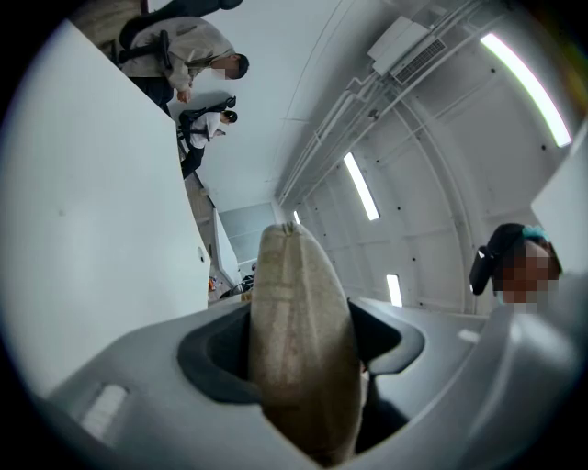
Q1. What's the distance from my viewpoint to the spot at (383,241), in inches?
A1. 108 inches

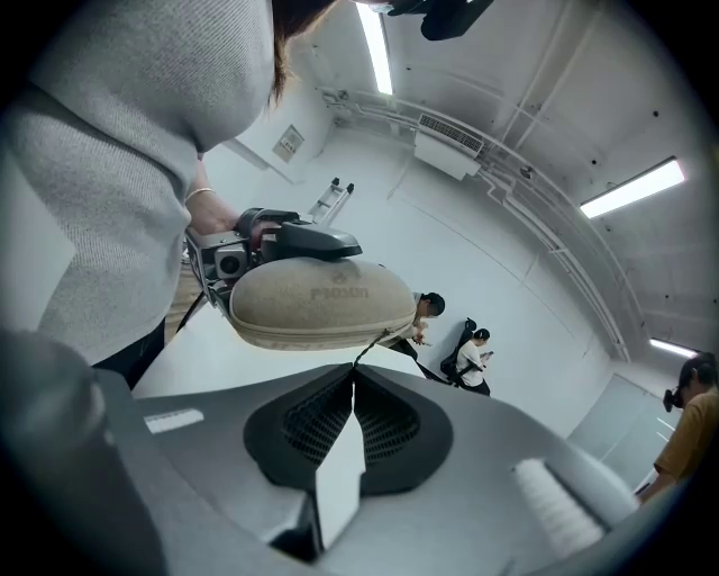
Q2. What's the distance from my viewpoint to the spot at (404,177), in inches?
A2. 94 inches

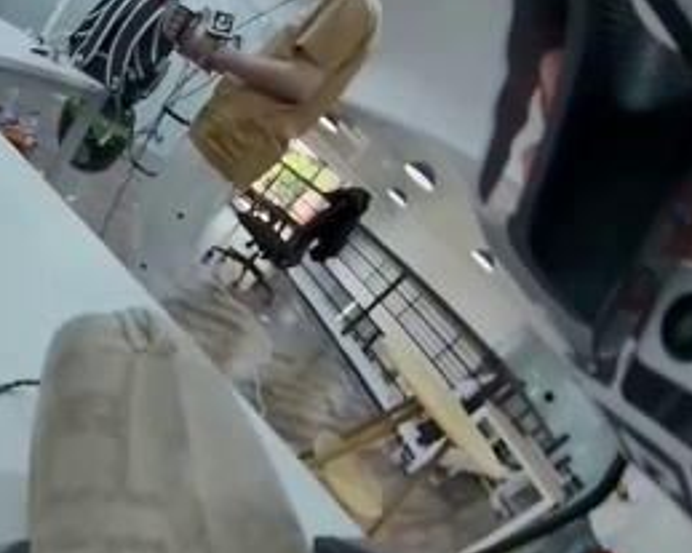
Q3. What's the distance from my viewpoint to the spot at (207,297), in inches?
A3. 92 inches

